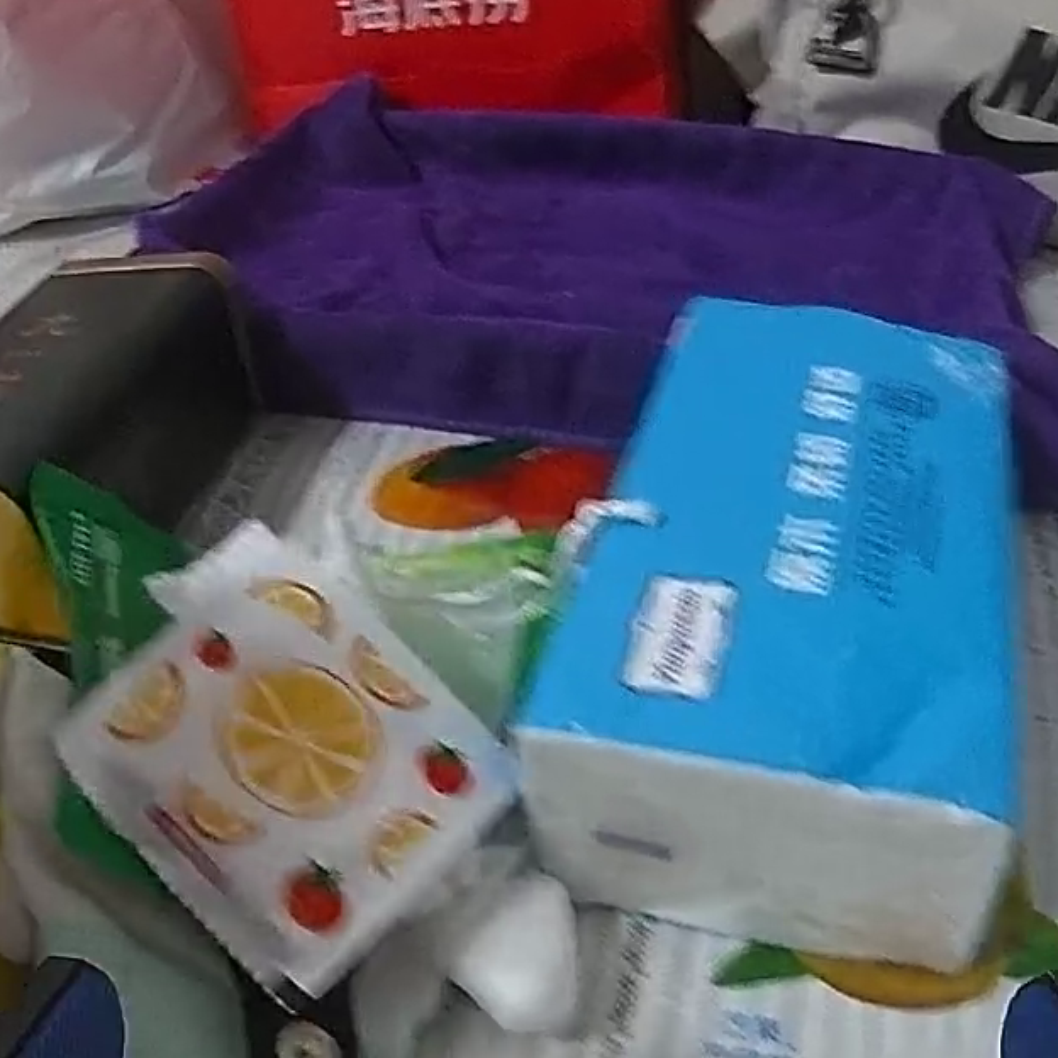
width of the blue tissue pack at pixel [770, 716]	3.3 inches
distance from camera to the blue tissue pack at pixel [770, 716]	6.7 inches
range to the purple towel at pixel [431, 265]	15.4 inches
